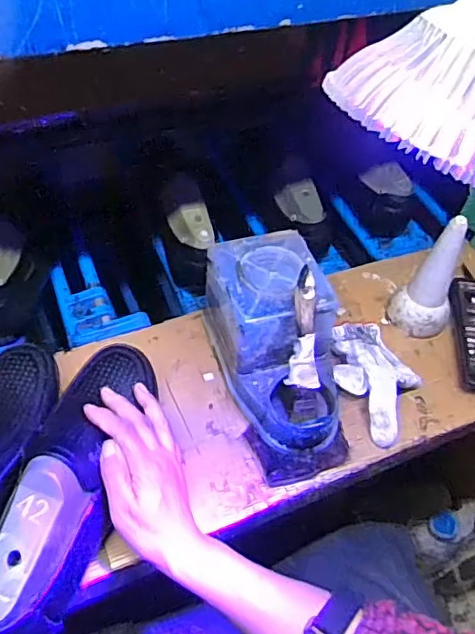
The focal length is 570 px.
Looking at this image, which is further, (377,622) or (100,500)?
(100,500)

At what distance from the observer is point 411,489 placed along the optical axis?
1.093 meters

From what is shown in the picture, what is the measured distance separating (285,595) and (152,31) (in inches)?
16.08

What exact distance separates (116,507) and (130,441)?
0.175ft

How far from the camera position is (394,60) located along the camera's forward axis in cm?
21.7

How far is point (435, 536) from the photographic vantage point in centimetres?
103.1

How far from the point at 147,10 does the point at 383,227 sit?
0.536 metres

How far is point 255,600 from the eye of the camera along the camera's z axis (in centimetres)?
43.2

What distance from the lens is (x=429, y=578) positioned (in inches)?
46.39

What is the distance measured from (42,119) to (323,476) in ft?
2.229

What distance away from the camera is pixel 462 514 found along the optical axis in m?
1.076

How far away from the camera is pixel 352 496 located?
3.621 ft

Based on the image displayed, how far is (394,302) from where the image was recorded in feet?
2.186

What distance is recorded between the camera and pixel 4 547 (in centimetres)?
40.2

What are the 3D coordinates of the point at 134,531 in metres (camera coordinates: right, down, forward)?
(-0.080, 0.167, 0.443)

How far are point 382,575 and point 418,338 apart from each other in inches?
10.83

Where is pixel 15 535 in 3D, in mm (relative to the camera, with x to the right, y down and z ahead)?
(-159, 156, 406)

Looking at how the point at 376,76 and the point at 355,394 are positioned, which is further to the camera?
the point at 355,394

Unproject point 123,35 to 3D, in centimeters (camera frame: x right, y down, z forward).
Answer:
(-7.0, -17.3, 35.7)

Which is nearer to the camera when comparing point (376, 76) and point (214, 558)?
point (376, 76)

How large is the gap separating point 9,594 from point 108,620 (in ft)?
0.878

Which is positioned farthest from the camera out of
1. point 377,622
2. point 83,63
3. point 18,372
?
point 83,63

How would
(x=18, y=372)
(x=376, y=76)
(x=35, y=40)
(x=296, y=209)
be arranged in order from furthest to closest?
(x=296, y=209) → (x=18, y=372) → (x=35, y=40) → (x=376, y=76)
